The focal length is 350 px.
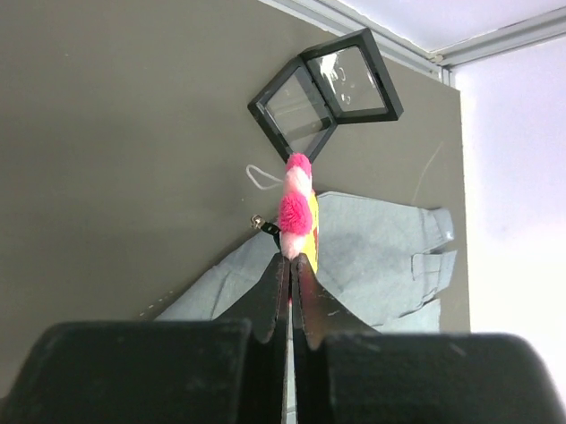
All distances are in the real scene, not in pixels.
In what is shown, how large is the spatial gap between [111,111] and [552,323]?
2.116ft

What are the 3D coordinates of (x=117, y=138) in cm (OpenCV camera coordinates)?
(-8.8, -3.9, 18.6)

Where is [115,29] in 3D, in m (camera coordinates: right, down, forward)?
(-0.090, -0.098, 0.186)

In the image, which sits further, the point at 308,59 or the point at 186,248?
the point at 308,59

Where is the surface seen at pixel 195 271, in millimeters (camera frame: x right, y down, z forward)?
(-54, 37, 216)

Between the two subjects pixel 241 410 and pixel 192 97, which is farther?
pixel 192 97

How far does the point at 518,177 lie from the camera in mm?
535

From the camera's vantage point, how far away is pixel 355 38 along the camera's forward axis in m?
0.23

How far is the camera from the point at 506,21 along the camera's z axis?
19.31 inches

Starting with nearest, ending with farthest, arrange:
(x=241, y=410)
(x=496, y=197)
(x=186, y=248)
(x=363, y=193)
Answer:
(x=241, y=410)
(x=186, y=248)
(x=363, y=193)
(x=496, y=197)

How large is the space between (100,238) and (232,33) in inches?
6.32

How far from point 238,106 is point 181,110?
4.5 centimetres

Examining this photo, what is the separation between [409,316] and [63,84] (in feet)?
1.30

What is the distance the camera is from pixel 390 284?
1.161 feet

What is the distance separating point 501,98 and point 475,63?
0.07 metres

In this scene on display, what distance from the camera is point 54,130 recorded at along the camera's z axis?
16.6 cm

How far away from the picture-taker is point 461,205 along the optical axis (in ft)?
1.80

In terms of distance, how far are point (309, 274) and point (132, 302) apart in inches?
4.81

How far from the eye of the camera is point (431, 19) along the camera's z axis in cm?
46.3

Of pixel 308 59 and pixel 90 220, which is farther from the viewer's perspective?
pixel 308 59

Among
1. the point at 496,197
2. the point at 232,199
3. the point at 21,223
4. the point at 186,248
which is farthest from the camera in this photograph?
the point at 496,197

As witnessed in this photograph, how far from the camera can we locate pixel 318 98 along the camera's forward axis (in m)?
0.29

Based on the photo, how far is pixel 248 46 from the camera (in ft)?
0.82
